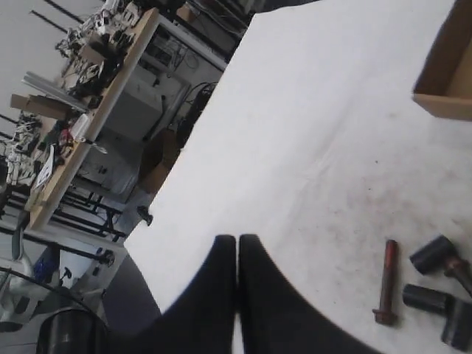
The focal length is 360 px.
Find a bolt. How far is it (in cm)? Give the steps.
Pixel: (385, 282)
Opposite edges: (384, 324), (386, 240)
Size in the image = √((386 − 384)² + (324 − 240)²) = 84 px
Actual size ≈ 7.5 cm
Distance = focal length × actual size / size in the image = 360 × 7.5 / 84 = 32.1 cm
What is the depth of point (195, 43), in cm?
193.9
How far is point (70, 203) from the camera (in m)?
3.17
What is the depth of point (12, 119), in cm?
442.1
